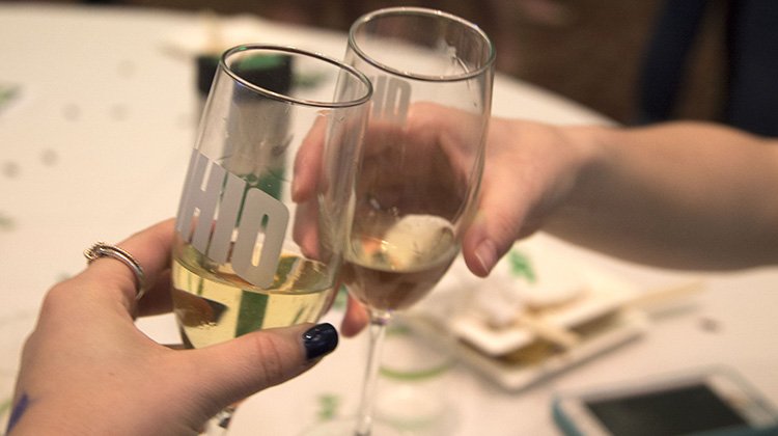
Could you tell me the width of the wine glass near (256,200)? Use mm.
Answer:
Roughly 56 millimeters.
